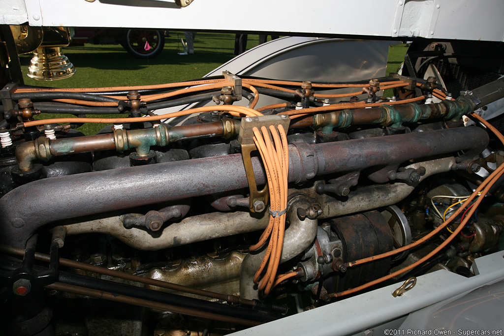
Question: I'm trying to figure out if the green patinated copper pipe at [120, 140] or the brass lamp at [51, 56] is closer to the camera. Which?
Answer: the green patinated copper pipe

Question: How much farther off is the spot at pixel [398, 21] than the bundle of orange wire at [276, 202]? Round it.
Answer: about 16 cm

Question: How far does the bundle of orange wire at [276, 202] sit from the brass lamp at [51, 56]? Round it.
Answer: about 85 cm

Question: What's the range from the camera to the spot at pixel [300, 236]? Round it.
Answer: about 92 cm

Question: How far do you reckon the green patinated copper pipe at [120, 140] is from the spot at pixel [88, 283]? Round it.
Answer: about 28 cm

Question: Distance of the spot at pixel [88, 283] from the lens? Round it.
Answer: about 79 cm

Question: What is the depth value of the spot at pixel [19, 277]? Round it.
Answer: about 71 cm

